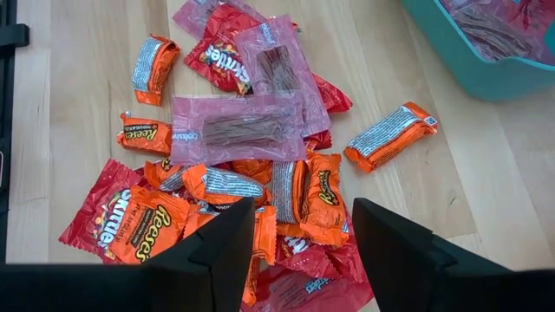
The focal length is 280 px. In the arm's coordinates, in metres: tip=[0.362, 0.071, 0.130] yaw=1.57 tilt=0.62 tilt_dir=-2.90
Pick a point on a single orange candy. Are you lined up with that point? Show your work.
Single orange candy: at (389, 133)
Where the gripper would land if it went straight down: (317, 215)
Gap right in the picture: about 0.060 m
Gap up in the picture: about 0.065 m
Picture right, in the arm's axes = (cos(yaw), sin(yaw)) = (cos(1.57), sin(1.57)) = (0.001, 1.000)
Picture up, in the arm's axes = (-sin(yaw), cos(yaw)) = (-1.000, 0.001)
Move = gap right * picture right + gap up * picture up = 0.060 * (0.001, 1.000) + 0.065 * (-1.000, 0.001) = (-0.065, 0.060) m
New position = tip + move = (0.362, 0.071) + (-0.065, 0.060) = (0.297, 0.131) m
Distance to move = sqrt((-0.065)^2 + 0.060^2) = 0.088 m
Lined up (within 0.02 m)? 0.088 >= 0.02, so no
